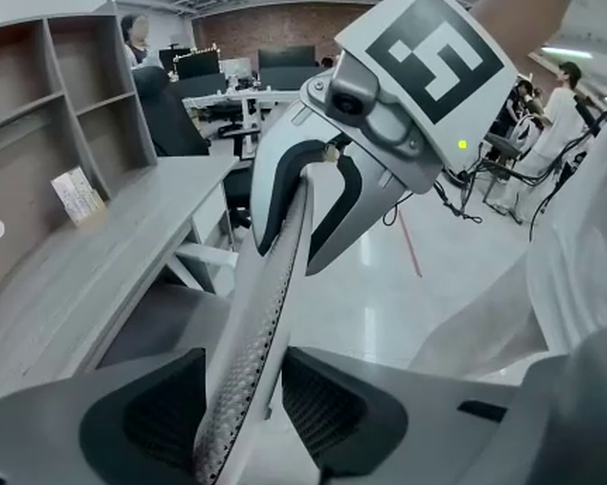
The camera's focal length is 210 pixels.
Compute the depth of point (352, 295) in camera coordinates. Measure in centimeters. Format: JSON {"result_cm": 117.1}
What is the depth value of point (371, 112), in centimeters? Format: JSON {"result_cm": 11.0}
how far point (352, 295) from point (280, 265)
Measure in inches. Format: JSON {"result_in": 44.2}
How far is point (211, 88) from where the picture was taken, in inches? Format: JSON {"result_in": 80.1}
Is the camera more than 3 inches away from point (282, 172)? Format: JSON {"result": true}
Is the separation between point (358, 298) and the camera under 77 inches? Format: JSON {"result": true}
